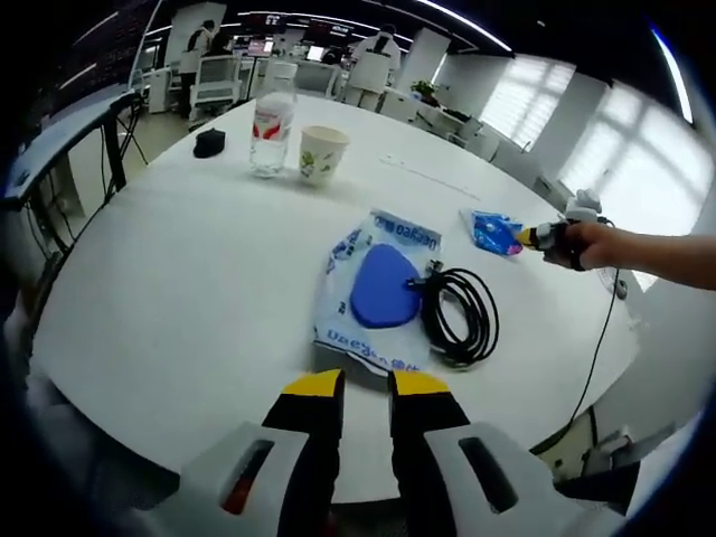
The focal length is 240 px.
the mouse bag near 376,293 range from camera	0.239 m
farther target (pixel 530,271, pixel 348,102)	pixel 348,102
pixel 387,90 distance from viewpoint	2.430 m
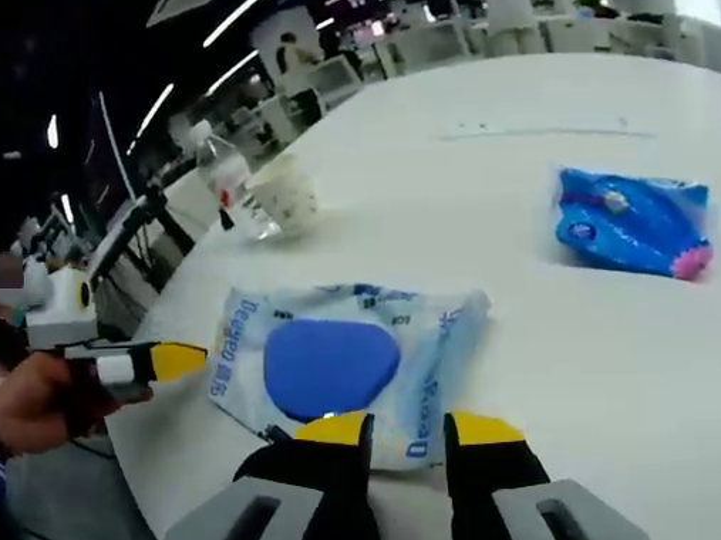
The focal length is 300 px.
the small crumpled bright-blue packet near 633,222 range from camera	0.144 m
farther target (pixel 297,80, pixel 595,225)	pixel 297,80
pixel 216,385 distance from viewpoint	0.224 m
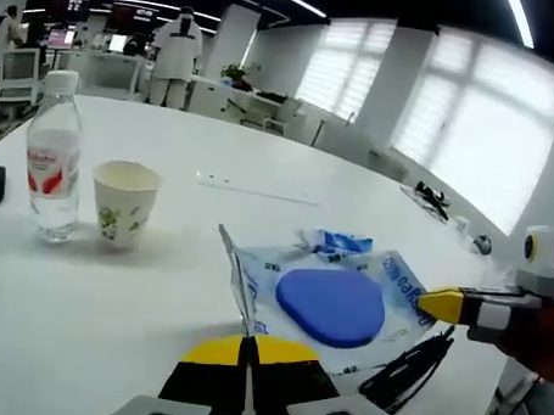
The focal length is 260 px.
the paper cup near 126,203 range from camera	0.212 m
farther target (pixel 420,317, pixel 350,164)	pixel 350,164
pixel 325,24 distance from viewpoint	4.154 m
